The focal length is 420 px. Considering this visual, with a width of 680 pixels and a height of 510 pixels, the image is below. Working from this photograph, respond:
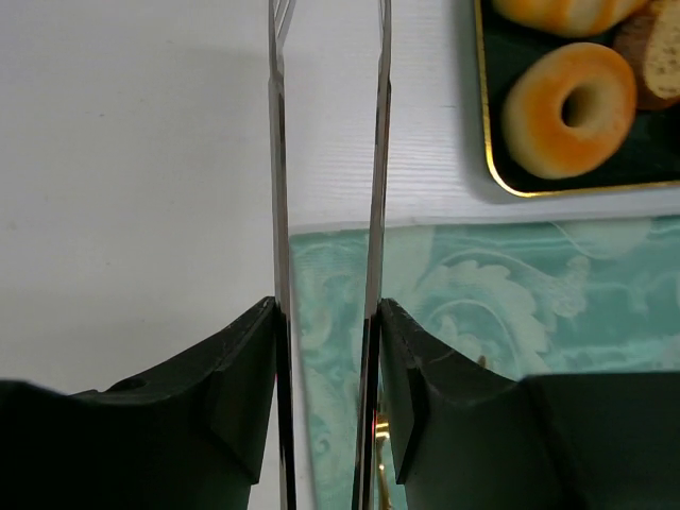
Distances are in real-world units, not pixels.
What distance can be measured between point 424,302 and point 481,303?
0.045 m

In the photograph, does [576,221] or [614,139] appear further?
[576,221]

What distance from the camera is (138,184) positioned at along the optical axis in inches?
10.75

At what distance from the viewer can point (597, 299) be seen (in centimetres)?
32.2

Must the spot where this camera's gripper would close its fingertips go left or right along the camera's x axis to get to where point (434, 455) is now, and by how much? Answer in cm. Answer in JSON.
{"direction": "right", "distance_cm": 1.9}

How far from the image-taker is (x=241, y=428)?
9.3 centimetres

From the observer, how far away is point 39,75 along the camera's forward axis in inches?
10.30

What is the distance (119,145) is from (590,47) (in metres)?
0.321

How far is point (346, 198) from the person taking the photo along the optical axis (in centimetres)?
29.3

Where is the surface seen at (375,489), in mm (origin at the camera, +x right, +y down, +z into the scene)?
(24, 170, 307)

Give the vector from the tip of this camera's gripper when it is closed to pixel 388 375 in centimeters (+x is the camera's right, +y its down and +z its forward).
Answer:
(1.8, 1.4, -4.0)

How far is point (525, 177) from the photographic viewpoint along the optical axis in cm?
30.4

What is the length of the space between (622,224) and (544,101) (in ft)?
0.402

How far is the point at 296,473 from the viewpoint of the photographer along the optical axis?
29.7cm

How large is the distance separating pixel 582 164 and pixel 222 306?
10.40 inches

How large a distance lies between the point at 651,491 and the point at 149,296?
29.1 centimetres

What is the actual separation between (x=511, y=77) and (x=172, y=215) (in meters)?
0.263

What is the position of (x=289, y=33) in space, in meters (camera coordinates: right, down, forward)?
(-0.037, -0.156, 0.282)

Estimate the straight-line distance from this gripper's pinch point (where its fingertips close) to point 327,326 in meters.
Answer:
0.145

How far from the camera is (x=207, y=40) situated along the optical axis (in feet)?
0.902

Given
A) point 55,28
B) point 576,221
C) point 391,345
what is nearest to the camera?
point 391,345

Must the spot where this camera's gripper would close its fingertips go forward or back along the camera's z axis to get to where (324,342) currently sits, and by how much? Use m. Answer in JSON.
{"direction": "forward", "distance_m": 0.143}

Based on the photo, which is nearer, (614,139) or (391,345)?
(391,345)

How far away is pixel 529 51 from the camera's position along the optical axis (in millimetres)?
306

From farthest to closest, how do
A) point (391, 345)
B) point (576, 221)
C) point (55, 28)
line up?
point (576, 221) → point (55, 28) → point (391, 345)

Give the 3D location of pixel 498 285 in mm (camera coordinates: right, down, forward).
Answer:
(116, 18, 308)
